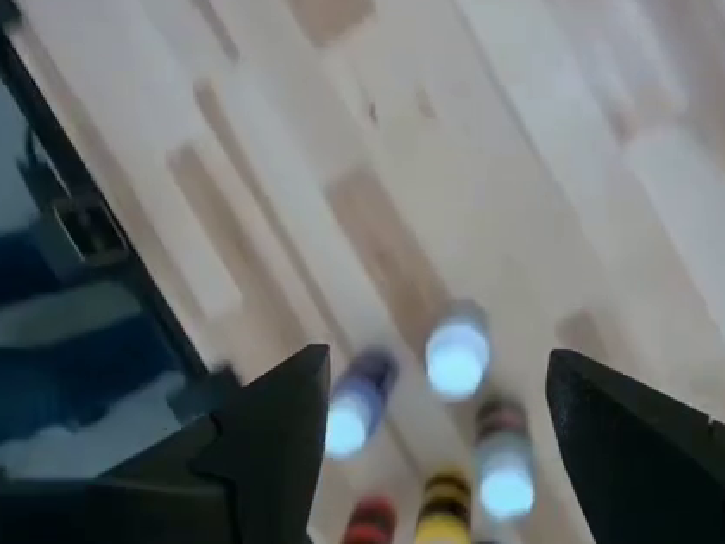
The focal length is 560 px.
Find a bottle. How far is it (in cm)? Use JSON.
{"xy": [501, 453], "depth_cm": 29.8}
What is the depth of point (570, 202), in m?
0.35
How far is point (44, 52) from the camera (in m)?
0.39
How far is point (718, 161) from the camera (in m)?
0.33
